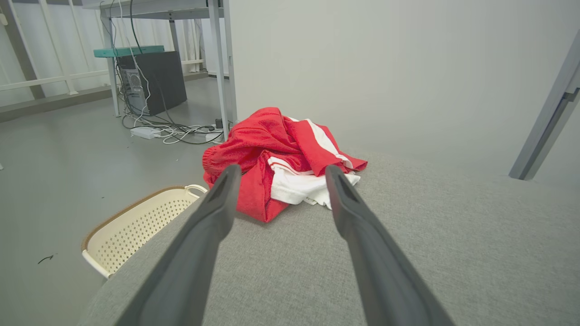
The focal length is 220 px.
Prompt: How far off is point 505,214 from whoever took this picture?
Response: Roughly 28.3 centimetres

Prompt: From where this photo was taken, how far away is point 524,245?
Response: Roughly 23.6 centimetres

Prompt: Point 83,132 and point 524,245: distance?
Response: Roughly 211.6 centimetres

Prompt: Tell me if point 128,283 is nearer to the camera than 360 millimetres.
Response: Yes

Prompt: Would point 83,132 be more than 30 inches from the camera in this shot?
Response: Yes

